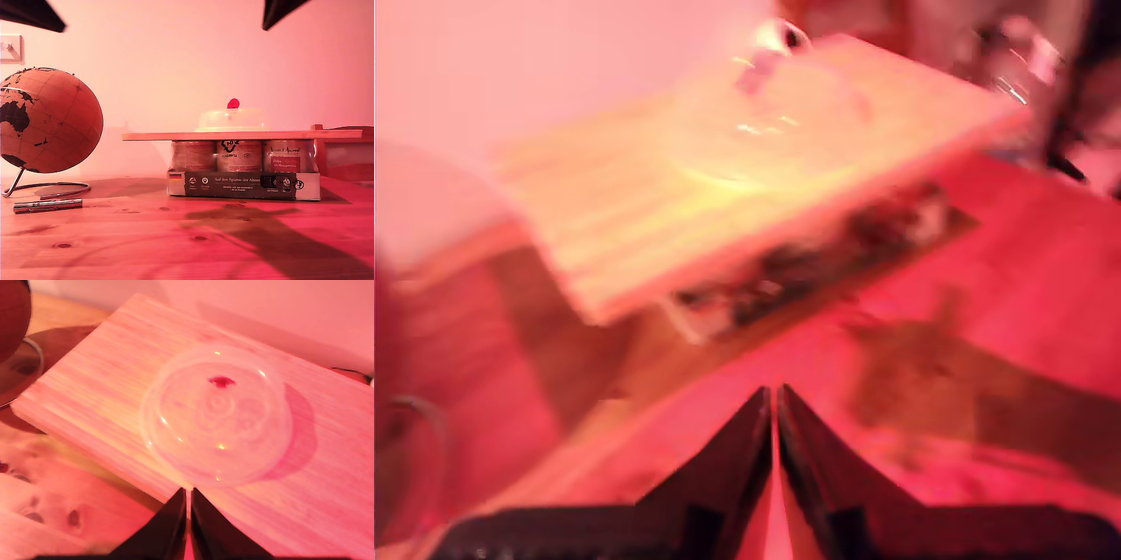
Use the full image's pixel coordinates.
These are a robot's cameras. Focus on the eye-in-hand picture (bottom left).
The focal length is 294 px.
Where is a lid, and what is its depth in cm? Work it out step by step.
Pixel: (216, 414)
Edges: (141, 415), (291, 415)
Apparent span = 291 − 141 = 150 px
True span ≈ 18.7 cm
Distance from the camera = focal length × true span ÷ apparent span = 294 × 18.7 ÷ 150 = 36.7 cm
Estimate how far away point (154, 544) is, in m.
0.084
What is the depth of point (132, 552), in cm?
8.0
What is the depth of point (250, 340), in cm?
45.2
